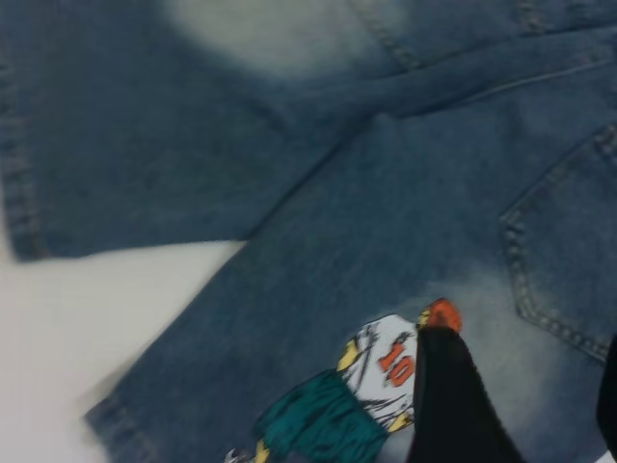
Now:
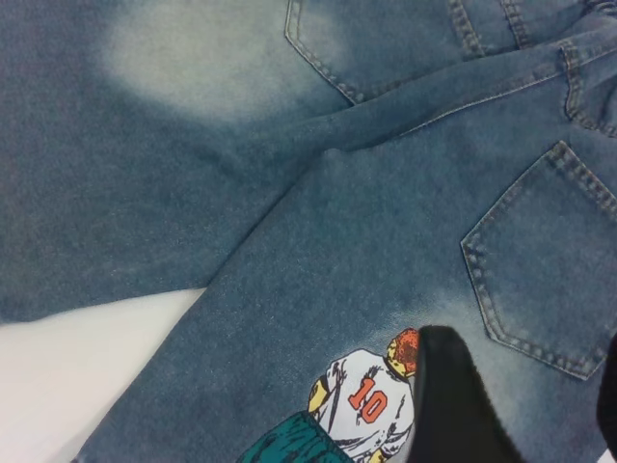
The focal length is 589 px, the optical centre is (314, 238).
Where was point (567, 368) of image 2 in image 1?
[593, 351]
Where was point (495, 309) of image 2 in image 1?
[528, 287]
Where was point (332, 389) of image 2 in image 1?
[362, 350]
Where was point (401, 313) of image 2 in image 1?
[436, 282]
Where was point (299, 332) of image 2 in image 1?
[336, 291]
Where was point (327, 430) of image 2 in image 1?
[355, 390]
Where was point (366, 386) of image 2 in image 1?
[396, 350]
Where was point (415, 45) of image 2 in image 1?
[474, 16]
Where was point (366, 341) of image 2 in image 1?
[400, 307]
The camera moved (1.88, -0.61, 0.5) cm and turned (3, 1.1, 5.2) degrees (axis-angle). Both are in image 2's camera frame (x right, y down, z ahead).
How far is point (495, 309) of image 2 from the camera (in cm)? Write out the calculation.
Match in image 1: (528, 287)
Lens distortion: small
Corrected for the turn = (528, 287) rotated by (-3, -1.1, -5.2) degrees = (521, 299)
Shift in x = 521 − 495 = 26 px
Pixels from centre = 521 − 314 = 207 px
Depth = (focal length × move right − pixels from centre × move ahead) / shift = (589 × 1.88 − 207 × 0.5) / 26 = (1107.32 − 103.5) / 26 = 1003.82 / 26 = 38.6 cm
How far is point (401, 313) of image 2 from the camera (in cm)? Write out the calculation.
Match in image 1: (436, 282)
Lens distortion: small
Corrected for the turn = (436, 282) rotated by (-3, -1.1, -5.2) degrees = (430, 302)
Shift in x = 430 − 401 = 29 px
Pixels from centre = 430 − 314 = 116 px
Depth = (focal length × move right − pixels from centre × move ahead) / shift = (589 × 1.88 − 116 × 0.5) / 29 = (1107.32 − 58) / 29 = 1049.32 / 29 = 36.2 cm
